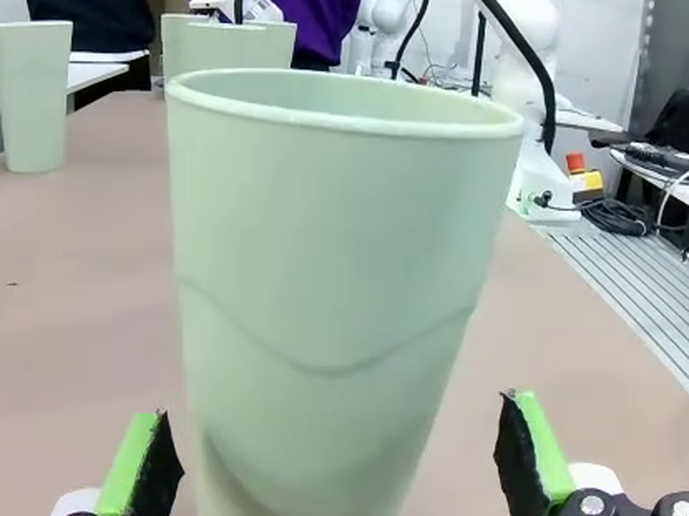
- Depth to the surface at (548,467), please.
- ~10.5 centimetres.
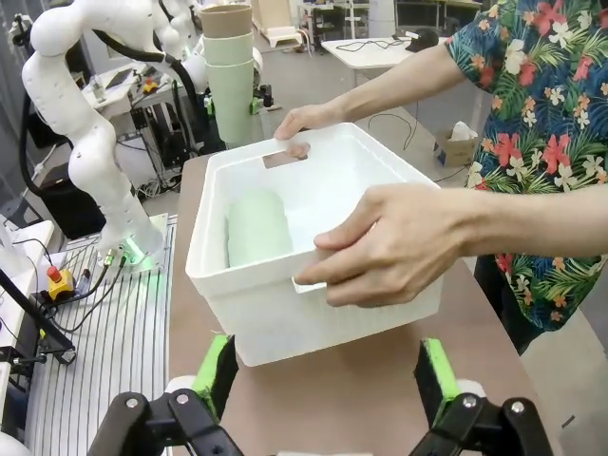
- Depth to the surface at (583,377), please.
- ~115.7 centimetres.
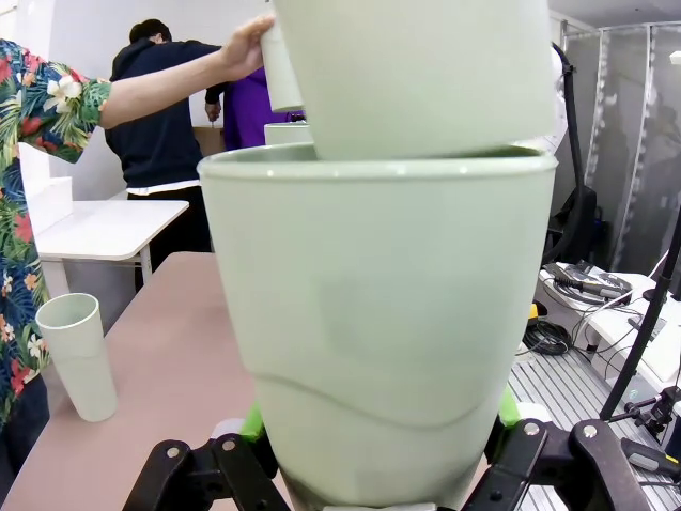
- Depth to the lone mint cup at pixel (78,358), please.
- ~37.6 centimetres.
